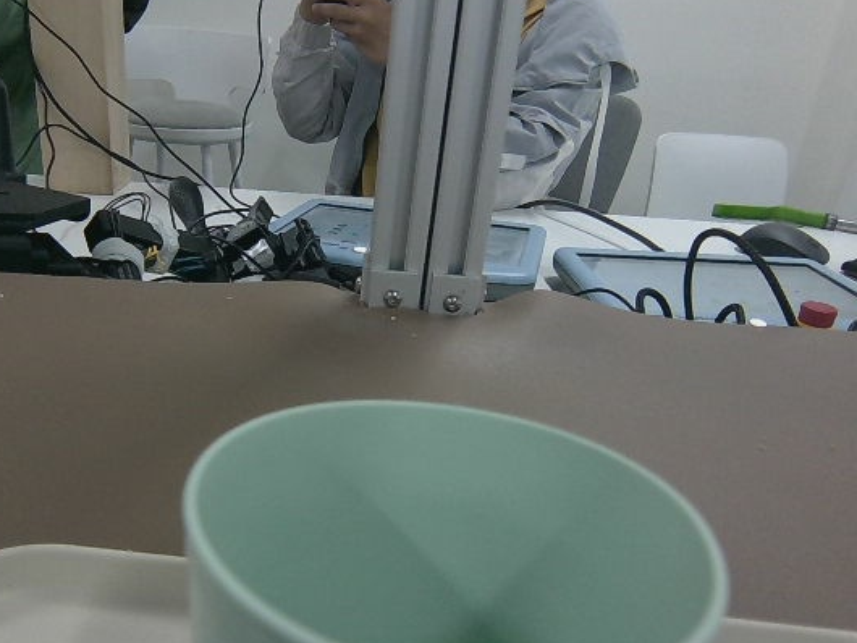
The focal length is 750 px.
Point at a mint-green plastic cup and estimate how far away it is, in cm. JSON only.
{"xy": [413, 566], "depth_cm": 16.3}
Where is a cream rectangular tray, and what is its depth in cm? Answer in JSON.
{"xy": [33, 635], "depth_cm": 19.6}
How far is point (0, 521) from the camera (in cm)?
24.1
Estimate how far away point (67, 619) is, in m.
0.20
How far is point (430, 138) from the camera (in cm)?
38.5
